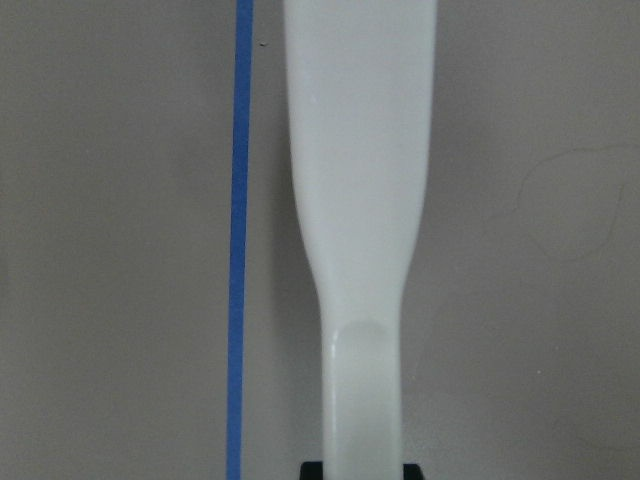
For this image, determine the depth of the surface at (48, 108). (in inches) No need to be exact. Answer in a sentence.
Looking through the camera, the surface at (48, 108) is about 11 in away.
Taking 20 in as the threshold, is the surface at (415, 302) beyond it from the camera? Write 1 for yes and 0 for no.
0
Roughly how far is the surface at (37, 159) from the surface at (415, 302) in the actual scene, in inches? No need to be exact. Answer in a sentence.
Going straight from the surface at (37, 159) to the surface at (415, 302) covers 10 in.
Say how far the surface at (472, 122) is from the surface at (49, 451). (in inches) No need to be exact. Answer in a sentence.
The distance from the surface at (472, 122) to the surface at (49, 451) is 14 in.
Give the depth of the surface at (452, 209) relative to the camera. (in inches) No need to be exact. Answer in a sentence.
The range from the camera to the surface at (452, 209) is 11 in.
Please compute the straight-line distance between the surface at (452, 209) and the surface at (48, 108). (in inches) No need to be exact. Answer in a sentence.
Measured point to point, the surface at (452, 209) and the surface at (48, 108) are 10 in apart.
From the camera's point of view, is the surface at (36, 300) more than 8 in away? Write 1 for yes and 0 for no.
1
